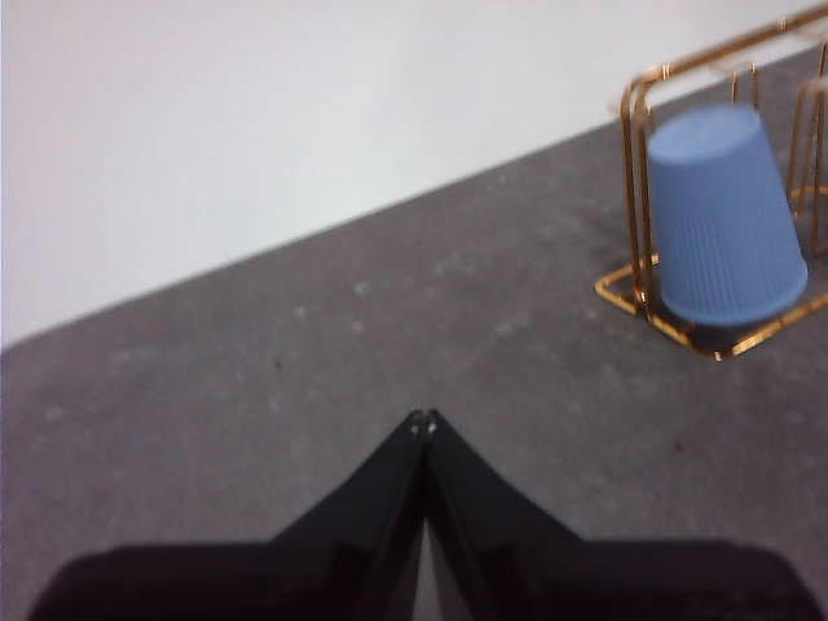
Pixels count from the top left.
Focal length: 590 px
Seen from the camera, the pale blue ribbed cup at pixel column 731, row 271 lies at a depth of 33 cm.
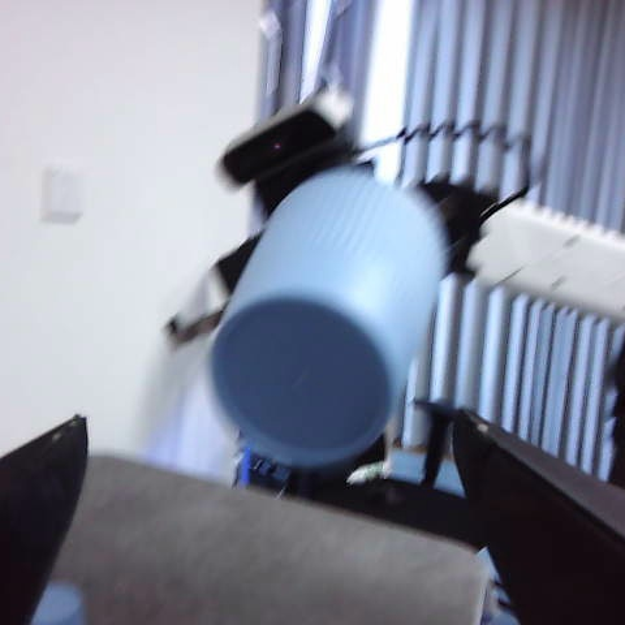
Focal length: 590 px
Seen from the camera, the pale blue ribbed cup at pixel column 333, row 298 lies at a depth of 18 cm.
